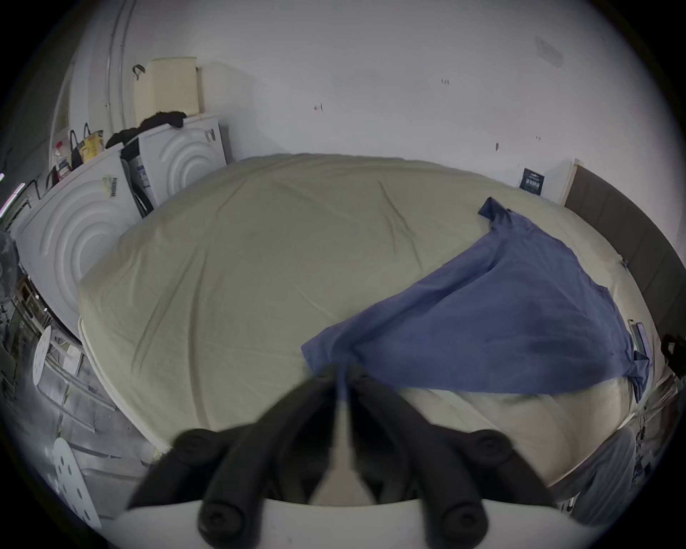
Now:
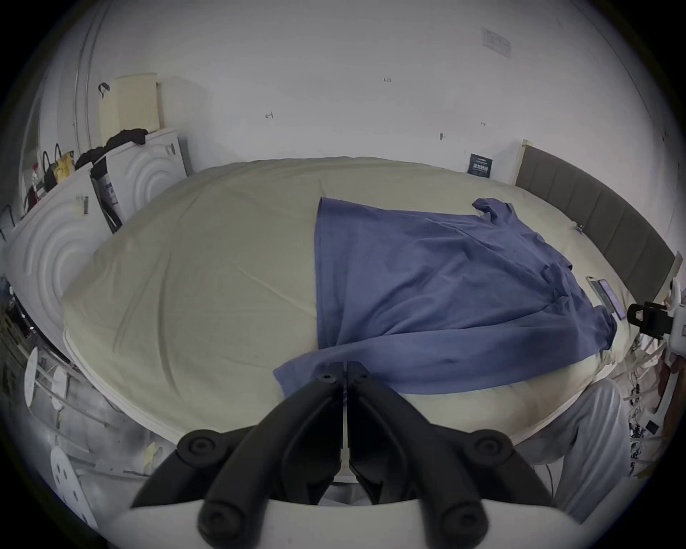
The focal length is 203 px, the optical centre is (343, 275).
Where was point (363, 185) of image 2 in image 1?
[428, 194]
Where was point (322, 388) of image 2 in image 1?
on the gripper
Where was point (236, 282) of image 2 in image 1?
[290, 307]
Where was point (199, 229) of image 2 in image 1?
[241, 226]
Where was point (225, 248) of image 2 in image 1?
[273, 256]
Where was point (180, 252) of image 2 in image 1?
[216, 253]
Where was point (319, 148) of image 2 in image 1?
[370, 147]
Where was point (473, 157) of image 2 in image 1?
[526, 171]
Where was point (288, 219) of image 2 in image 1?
[350, 227]
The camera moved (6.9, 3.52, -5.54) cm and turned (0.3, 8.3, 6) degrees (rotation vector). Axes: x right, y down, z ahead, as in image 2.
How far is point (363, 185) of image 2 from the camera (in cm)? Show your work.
Same point in image 1: (428, 194)
Lens distortion: too large to triangulate
Depth by eye ~ 56.6 cm
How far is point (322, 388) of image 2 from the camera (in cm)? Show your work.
Same point in image 1: it moves with the camera, so can't triangulate
Depth by eye ~ 8.0 cm
